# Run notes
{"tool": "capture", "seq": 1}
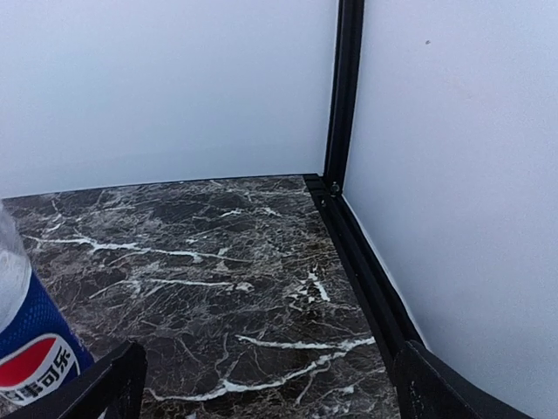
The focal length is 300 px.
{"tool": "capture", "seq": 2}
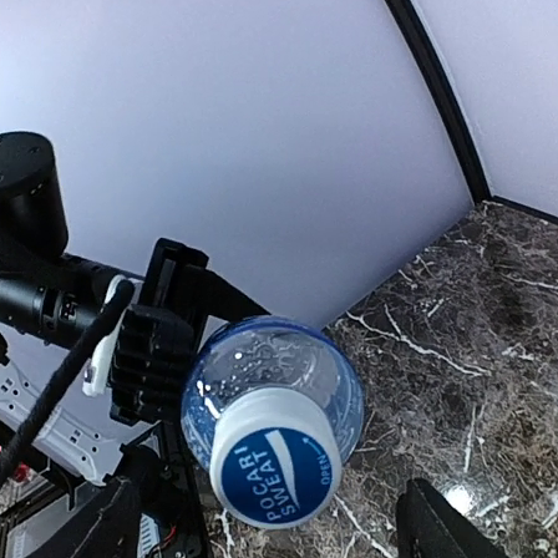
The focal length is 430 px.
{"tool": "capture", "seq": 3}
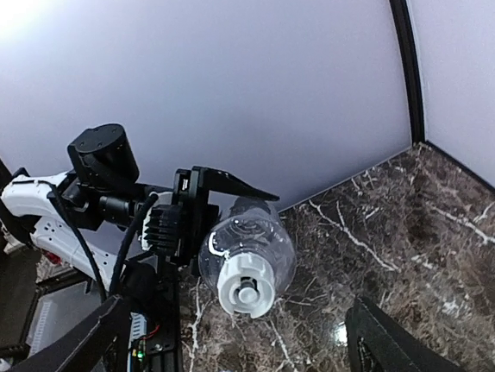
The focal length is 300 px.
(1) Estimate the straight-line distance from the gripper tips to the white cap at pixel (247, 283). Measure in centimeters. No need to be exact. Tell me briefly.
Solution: 6 centimetres, roughly.
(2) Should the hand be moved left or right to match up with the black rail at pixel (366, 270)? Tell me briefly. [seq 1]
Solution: Right!
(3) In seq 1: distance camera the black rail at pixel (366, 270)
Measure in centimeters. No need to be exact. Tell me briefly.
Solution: Looks like 33 centimetres.
